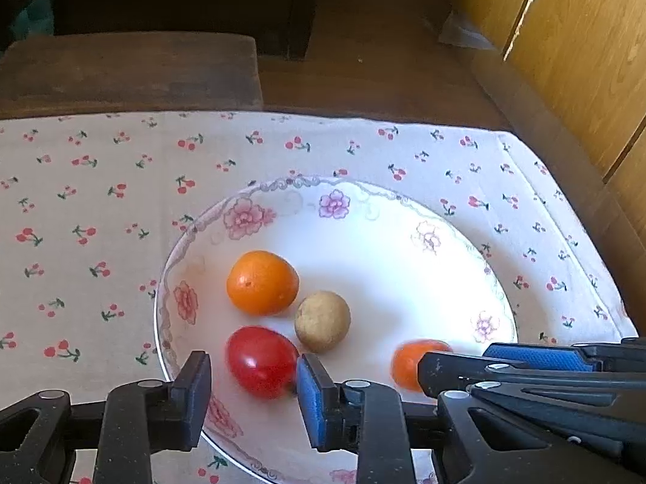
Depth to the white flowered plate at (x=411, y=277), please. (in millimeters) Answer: Close to 262 mm.
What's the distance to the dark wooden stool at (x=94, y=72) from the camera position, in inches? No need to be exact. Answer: Depth: 15 in.
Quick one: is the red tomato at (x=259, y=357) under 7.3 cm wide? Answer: Yes
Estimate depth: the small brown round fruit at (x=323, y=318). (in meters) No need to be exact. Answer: The depth is 0.22 m.
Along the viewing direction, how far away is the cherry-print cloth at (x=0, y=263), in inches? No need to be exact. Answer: It's roughly 10 in from the lens.
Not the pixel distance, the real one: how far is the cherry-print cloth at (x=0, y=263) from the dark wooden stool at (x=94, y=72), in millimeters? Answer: The distance is about 231 mm.
